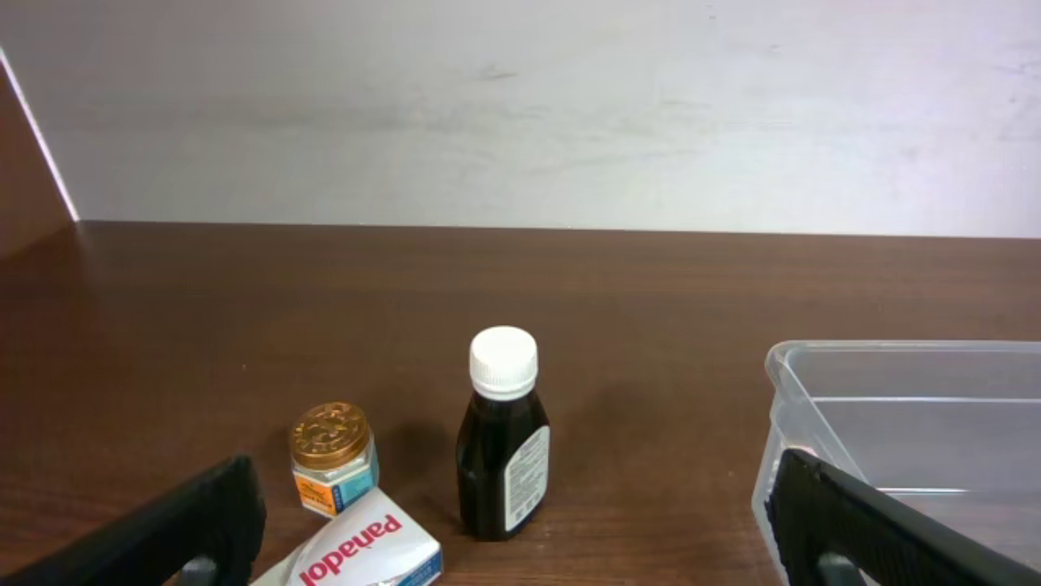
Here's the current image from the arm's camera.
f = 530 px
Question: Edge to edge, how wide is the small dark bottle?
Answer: Probably around 4.4 centimeters.

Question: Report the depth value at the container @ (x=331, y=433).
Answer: That's 26.4 centimeters.

